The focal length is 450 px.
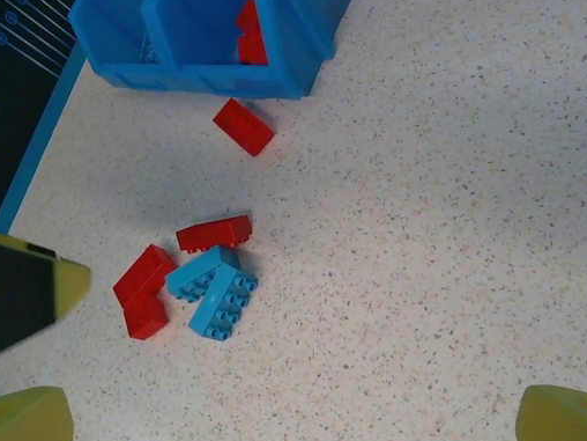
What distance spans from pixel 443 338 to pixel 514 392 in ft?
0.178

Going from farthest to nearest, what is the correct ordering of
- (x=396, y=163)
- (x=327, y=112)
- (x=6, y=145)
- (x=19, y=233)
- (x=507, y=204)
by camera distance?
(x=6, y=145)
(x=19, y=233)
(x=327, y=112)
(x=396, y=163)
(x=507, y=204)

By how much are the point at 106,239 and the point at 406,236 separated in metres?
0.354

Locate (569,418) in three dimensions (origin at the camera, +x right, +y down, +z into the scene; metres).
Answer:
(0.048, 0.034, 0.077)

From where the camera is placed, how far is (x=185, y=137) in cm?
52.5

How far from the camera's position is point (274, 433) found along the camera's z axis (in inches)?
13.49

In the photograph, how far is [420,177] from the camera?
36.4 cm

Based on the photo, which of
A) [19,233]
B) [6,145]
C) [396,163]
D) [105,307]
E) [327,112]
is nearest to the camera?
[396,163]

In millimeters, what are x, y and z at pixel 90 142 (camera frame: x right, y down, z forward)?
(-280, -107, 621)

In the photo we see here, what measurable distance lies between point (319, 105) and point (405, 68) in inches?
3.34

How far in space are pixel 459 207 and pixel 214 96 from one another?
1.030ft

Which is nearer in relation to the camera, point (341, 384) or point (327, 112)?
point (341, 384)

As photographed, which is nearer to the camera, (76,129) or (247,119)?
(247,119)

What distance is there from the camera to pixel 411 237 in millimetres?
349

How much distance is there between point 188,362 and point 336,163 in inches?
8.85

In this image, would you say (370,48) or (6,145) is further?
(6,145)

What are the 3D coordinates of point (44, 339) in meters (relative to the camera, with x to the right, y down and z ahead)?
(-0.294, 0.140, 0.519)

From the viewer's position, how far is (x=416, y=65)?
406 mm

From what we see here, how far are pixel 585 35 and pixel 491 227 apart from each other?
0.162 meters

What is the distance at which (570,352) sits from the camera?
0.272 m

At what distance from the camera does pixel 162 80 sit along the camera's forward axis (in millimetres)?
509

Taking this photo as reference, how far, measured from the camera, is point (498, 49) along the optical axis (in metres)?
0.372

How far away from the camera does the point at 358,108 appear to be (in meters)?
0.418
